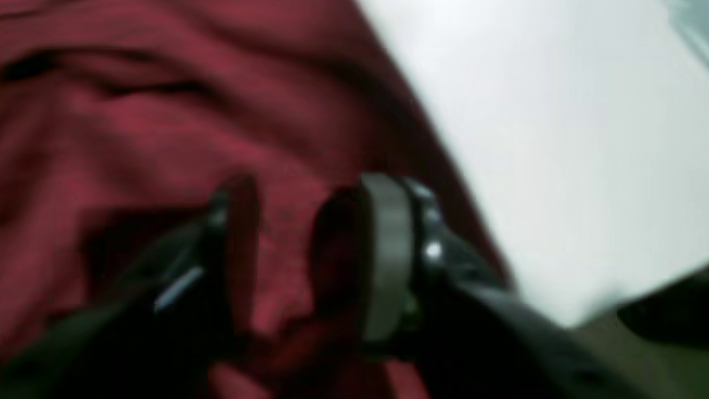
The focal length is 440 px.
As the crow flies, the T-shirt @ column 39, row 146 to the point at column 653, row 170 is 10.0 inches.
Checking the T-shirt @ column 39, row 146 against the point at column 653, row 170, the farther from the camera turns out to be the point at column 653, row 170.
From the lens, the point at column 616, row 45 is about 9.0 inches away.
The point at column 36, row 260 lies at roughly 4.9 inches from the camera.
